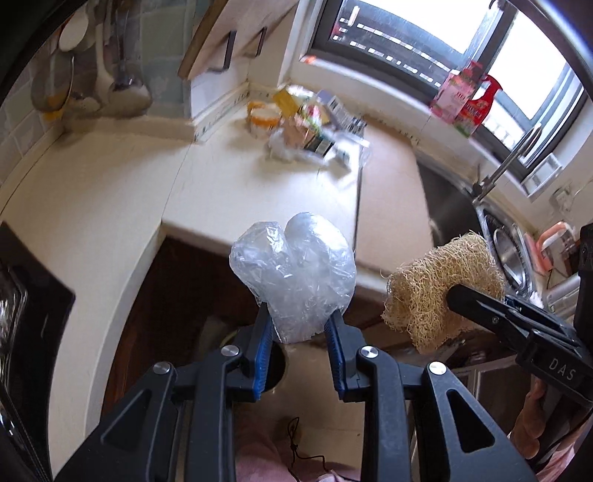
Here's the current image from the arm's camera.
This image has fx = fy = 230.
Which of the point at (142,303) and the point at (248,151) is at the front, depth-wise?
The point at (142,303).
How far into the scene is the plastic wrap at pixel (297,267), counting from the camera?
~3.8in.
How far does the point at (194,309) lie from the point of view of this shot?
~26.1in.
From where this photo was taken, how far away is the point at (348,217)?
~14.1in.
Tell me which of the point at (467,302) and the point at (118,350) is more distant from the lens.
The point at (118,350).
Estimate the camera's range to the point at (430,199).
~25.9in.
